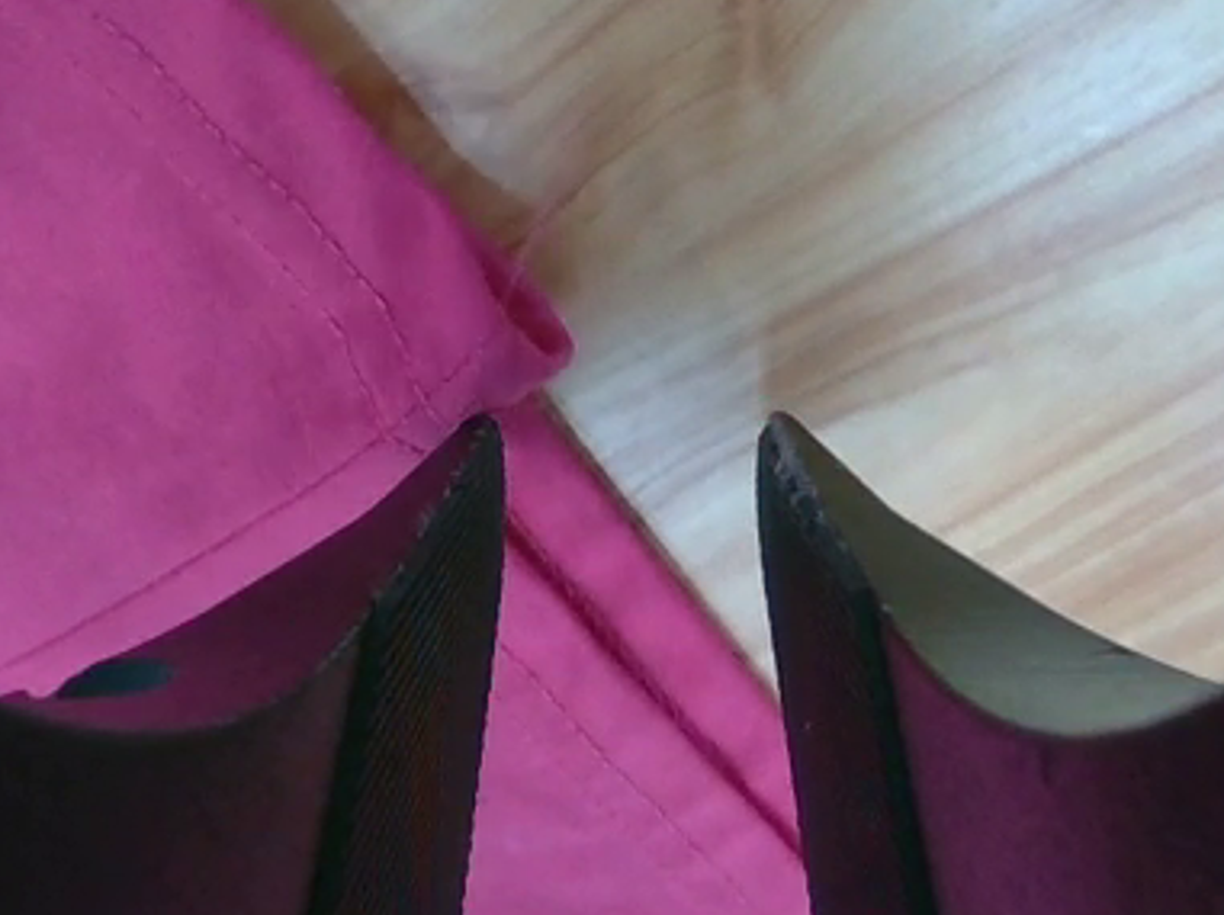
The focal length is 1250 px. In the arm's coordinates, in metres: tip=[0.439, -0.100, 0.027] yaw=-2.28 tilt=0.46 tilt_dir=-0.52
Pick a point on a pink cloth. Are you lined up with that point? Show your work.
Pink cloth: at (46, 309)
Going straight down, the gripper lands at: (637, 429)
Gap right in the image ≈ -0.073 m
Gap up in the image ≈ 0.014 m
Image right, in the arm's axes = (cos(yaw), sin(yaw)) = (cos(-2.28), sin(-2.28)) = (-0.651, -0.759)
Image up, in the arm's axes = (-sin(yaw), cos(yaw)) = (0.759, -0.651)
Move = gap right × image right + gap up × image up = -0.073 × (-0.651, -0.759) + 0.014 × (0.759, -0.651) = (0.058, 0.046) m
Target = tip + move = (0.439, -0.100) + (0.058, 0.046) = (0.497, -0.054) m
Distance to move = √(0.058² + 0.046²) = 0.074 m
Lined up (within 0.02 m)? 0.074 ≥ 0.02, so no
